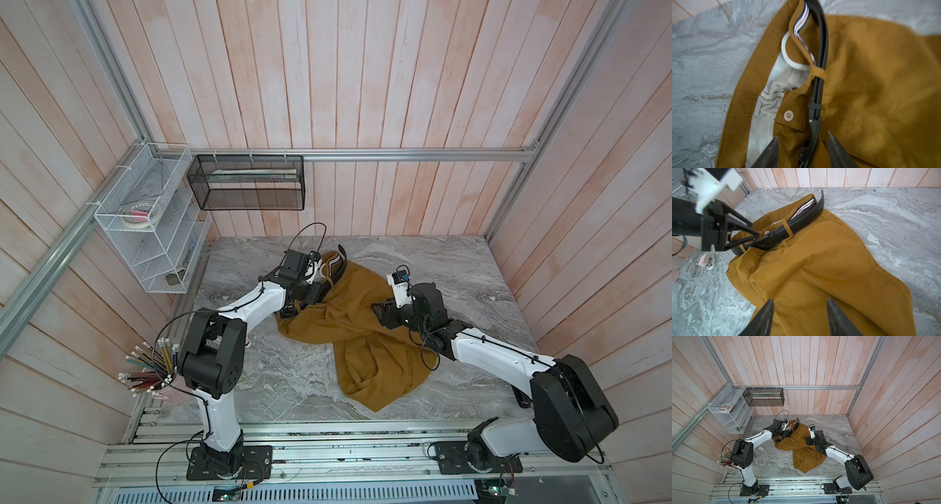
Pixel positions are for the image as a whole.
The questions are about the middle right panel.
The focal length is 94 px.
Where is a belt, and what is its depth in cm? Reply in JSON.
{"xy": [803, 216], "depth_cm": 26.7}
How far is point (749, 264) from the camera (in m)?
0.239
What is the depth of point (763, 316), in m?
0.071
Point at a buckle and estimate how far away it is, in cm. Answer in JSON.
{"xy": [764, 242], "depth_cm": 27.7}
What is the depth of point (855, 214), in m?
0.295
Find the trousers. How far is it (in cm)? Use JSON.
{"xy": [824, 262], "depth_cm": 20.4}
